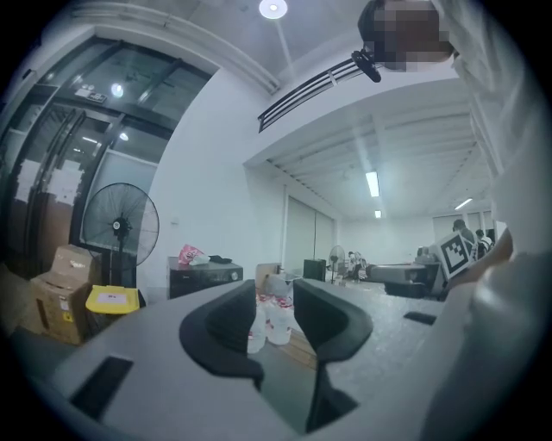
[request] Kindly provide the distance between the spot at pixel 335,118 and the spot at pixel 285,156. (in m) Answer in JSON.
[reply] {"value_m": 1.25}
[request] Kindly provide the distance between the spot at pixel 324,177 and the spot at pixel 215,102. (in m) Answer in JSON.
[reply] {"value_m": 2.72}
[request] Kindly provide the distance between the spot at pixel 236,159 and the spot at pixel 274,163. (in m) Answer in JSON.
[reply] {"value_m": 0.80}
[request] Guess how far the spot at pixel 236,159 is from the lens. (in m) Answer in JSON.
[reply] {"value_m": 2.04}
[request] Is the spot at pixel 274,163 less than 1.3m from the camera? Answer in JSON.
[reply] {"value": false}
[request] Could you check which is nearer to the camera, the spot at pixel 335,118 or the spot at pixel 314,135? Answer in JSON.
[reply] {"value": "spot at pixel 335,118"}
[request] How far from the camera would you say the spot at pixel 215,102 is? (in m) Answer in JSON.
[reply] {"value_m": 1.72}
